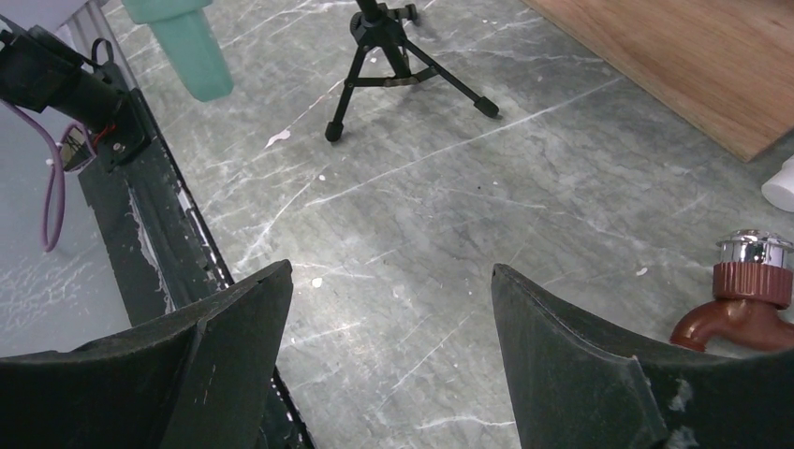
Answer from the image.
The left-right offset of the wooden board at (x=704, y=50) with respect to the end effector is 23.9 cm right.
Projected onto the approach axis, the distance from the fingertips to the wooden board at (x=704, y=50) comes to 22.4 cm.
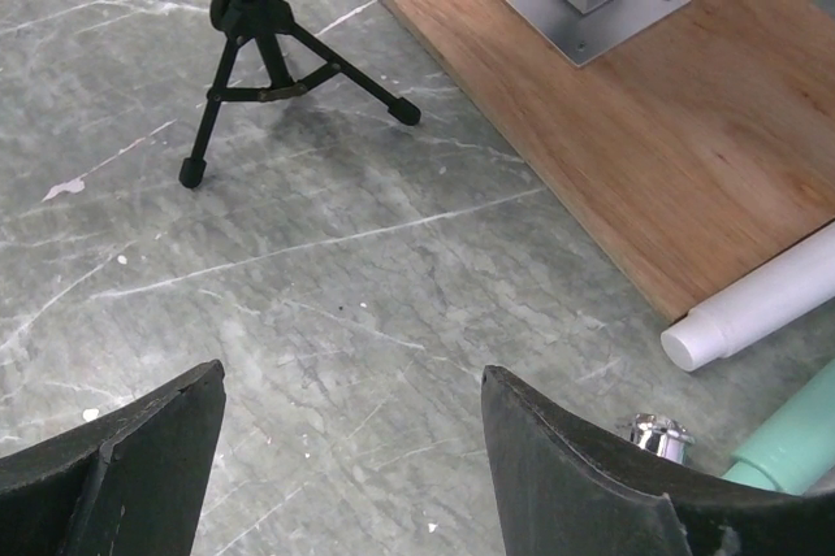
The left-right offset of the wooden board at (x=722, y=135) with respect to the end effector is 22.3 cm right.
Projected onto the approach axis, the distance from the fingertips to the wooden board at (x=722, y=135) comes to 22.5 cm.
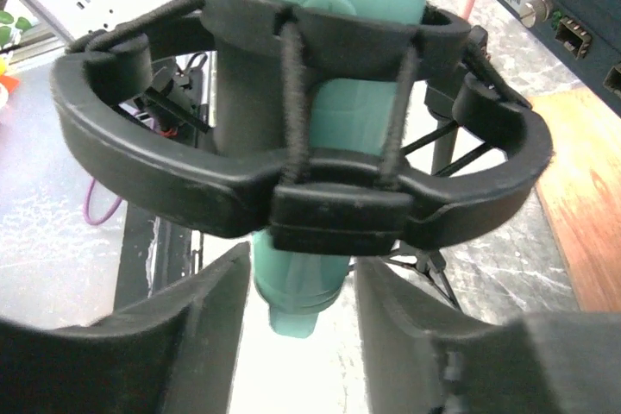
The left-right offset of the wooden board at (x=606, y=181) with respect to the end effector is 30.4 cm right.
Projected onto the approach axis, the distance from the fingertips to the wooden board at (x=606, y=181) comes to 18.3 cm.
